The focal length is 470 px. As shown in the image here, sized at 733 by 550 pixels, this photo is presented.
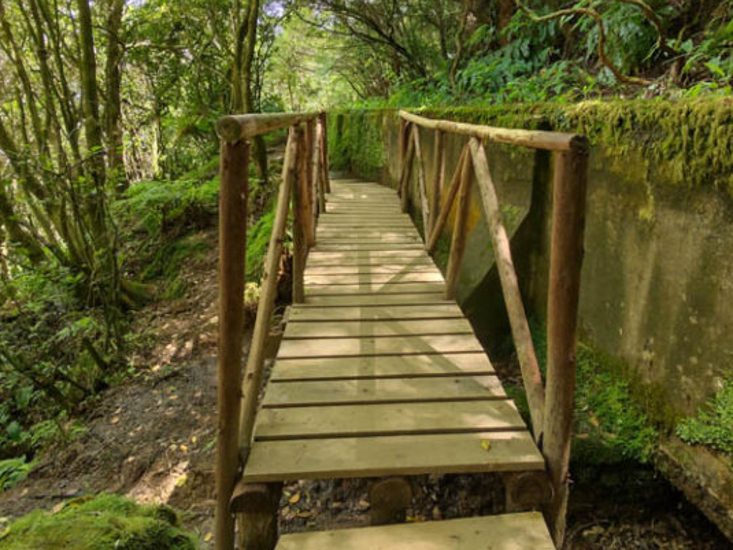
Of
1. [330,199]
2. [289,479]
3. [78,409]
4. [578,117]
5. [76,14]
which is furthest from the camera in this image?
[76,14]

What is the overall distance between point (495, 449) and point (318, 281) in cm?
192

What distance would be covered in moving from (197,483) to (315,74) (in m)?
22.2

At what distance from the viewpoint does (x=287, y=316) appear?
2851 mm

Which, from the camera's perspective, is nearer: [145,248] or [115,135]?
[115,135]

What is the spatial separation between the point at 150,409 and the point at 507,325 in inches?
124

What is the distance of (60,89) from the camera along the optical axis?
6.03 meters

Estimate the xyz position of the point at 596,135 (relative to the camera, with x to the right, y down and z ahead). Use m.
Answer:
(1.20, -0.73, 2.33)

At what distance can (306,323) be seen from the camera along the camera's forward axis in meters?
2.76

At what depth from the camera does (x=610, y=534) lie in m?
2.20

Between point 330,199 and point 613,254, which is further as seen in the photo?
point 330,199

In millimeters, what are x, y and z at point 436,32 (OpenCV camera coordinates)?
(1648, -5687, 10561)

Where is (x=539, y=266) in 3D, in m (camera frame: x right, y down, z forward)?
(1.11, -0.06, 2.96)

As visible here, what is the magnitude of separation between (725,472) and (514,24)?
581 cm

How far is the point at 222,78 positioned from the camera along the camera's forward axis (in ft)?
29.6

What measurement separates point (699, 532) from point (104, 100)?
307 inches

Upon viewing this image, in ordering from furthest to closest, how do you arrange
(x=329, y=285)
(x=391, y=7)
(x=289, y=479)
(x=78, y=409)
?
(x=391, y=7) → (x=78, y=409) → (x=329, y=285) → (x=289, y=479)

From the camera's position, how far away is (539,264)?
296 cm

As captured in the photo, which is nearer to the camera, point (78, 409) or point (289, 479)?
point (289, 479)

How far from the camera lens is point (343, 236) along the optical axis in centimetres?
451

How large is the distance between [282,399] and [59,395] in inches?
144

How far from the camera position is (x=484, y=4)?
742 cm

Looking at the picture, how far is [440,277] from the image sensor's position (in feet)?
11.2
